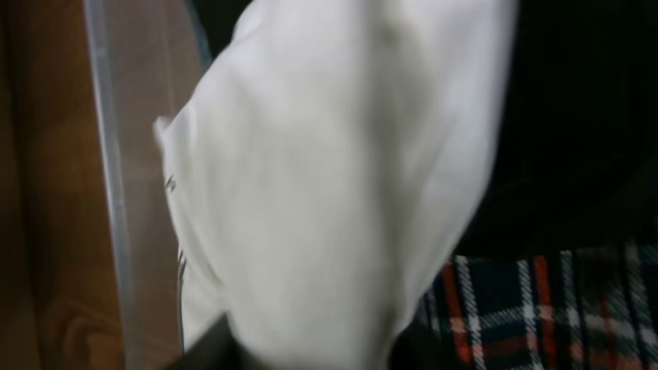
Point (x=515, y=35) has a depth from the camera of 9.3 cm.
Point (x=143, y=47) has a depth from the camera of 19.4 cm.
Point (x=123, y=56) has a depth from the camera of 18.5 cm.
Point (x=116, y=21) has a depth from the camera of 18.3 cm.
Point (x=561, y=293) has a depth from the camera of 12.5 cm.
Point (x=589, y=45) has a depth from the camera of 8.9 cm.
